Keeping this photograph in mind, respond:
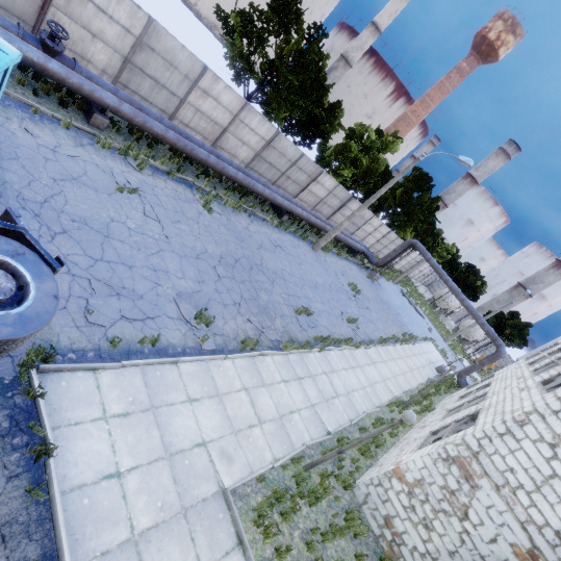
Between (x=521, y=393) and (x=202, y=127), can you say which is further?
(x=202, y=127)

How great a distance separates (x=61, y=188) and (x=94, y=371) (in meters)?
5.48

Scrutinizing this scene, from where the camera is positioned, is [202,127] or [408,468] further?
[202,127]

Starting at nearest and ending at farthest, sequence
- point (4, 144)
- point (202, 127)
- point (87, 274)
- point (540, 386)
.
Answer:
1. point (87, 274)
2. point (4, 144)
3. point (540, 386)
4. point (202, 127)

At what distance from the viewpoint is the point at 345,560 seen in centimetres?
803

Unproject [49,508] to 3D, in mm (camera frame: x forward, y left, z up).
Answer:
(4597, 3348, -3303)

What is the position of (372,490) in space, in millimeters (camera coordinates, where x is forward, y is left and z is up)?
(9674, -2686, -6208)

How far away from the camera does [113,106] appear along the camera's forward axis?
39.4 feet

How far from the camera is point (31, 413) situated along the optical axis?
5175mm

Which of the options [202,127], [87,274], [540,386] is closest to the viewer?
[87,274]

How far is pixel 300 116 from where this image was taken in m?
22.1

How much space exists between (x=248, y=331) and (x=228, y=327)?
3.01 ft

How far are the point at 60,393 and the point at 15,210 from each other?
3441 mm

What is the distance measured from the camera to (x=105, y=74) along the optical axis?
13.8 m

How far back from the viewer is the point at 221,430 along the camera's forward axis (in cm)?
776

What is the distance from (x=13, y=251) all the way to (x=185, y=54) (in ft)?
47.6

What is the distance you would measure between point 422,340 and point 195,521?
29460 millimetres

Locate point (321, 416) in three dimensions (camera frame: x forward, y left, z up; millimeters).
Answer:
(11139, -1357, -4626)

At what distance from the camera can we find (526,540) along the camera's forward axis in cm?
768

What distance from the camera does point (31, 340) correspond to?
5887 millimetres

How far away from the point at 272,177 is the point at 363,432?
1703cm

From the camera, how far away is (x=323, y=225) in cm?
2549
